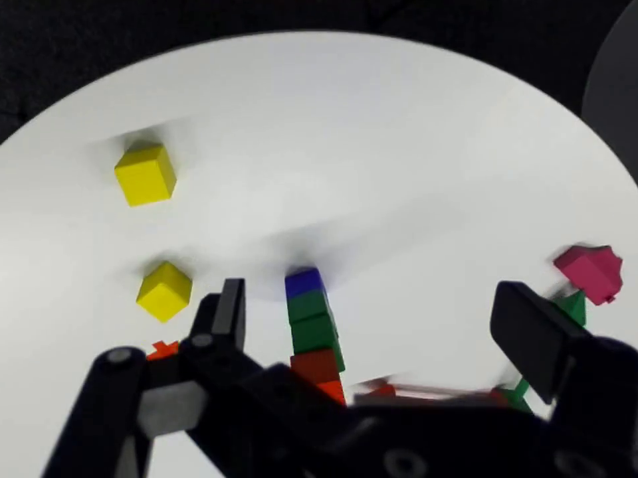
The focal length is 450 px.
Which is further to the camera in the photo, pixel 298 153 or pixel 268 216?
pixel 268 216

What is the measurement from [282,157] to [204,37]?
766 millimetres

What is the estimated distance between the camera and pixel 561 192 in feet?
2.08

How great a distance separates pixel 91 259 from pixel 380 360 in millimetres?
463

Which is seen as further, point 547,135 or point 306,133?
point 547,135

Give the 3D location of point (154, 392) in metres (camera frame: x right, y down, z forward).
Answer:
(-0.038, 0.035, 0.102)

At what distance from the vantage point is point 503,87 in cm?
55.2

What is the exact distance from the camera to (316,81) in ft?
1.69

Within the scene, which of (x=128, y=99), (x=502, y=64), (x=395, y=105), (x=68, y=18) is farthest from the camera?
(x=502, y=64)

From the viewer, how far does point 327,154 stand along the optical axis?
0.56 m

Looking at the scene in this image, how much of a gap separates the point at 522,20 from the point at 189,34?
2.853 feet

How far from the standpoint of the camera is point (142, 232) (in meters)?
0.58

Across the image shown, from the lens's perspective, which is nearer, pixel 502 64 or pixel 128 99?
pixel 128 99

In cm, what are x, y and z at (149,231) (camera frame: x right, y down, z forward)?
(-22.2, -1.0, 57.7)

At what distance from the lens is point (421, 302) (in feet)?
2.28

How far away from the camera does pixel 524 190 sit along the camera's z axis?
62.5cm

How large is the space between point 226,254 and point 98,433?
53.6 cm

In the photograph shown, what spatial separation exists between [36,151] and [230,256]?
0.27 meters

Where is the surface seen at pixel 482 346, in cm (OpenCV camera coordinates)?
(26.0, 17.2, 75.7)

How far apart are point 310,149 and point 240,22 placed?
760 mm

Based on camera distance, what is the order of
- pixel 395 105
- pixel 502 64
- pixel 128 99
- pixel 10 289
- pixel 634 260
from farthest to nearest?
pixel 502 64
pixel 634 260
pixel 10 289
pixel 395 105
pixel 128 99

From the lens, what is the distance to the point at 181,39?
3.733 feet

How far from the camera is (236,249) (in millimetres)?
608
